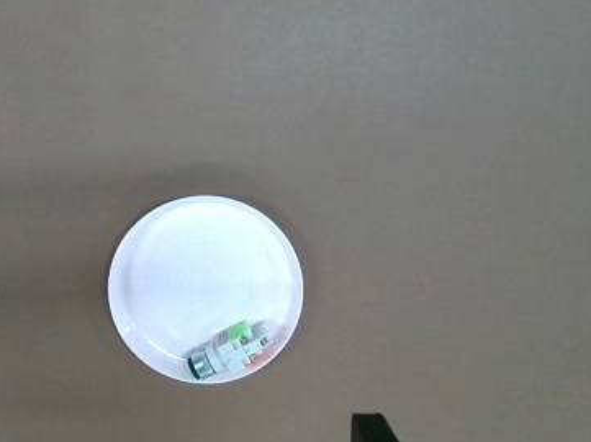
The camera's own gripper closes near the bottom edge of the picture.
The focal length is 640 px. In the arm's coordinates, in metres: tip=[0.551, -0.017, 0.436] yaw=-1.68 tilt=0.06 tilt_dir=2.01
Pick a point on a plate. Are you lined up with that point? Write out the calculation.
Plate: at (205, 264)
Going straight down, the gripper lands at: (213, 194)
Error right in the picture ≈ -0.008 m
Error up in the picture ≈ -0.070 m
Picture right, in the arm's axes = (cos(yaw), sin(yaw)) = (cos(-1.68), sin(-1.68)) = (-0.109, -0.994)
Picture up, in the arm's axes = (-sin(yaw), cos(yaw)) = (0.994, -0.109)
Move = error right × picture right + error up × picture up = -0.008 × (-0.109, -0.994) + (-0.070) × (0.994, -0.109) = (-0.069, 0.016) m
Goal = tip + move = (0.551, -0.017) + (-0.069, 0.016) = (0.482, -0.001) m
Distance to move = √((-0.069)² + 0.016²) = 0.071 m
Lined up (within 0.02 m)? 0.071 ≥ 0.02, so no
